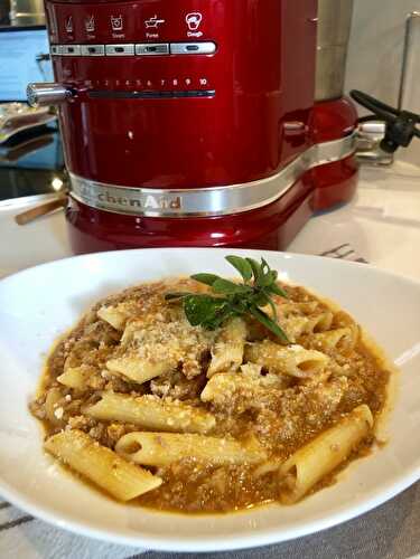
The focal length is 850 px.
(1) Say the depth of the kitchenaid logo text at (127, 200). Use cm. Number only.
Solution: 71.0
(2) Need the control panel at (136, 49)'s length. Use cm. Number only.
Solution: 12.4
(3) Could you tell me how long the kitchenaid logo text at (127, 200) is in the real world in cm? Number only.
Solution: 9.1
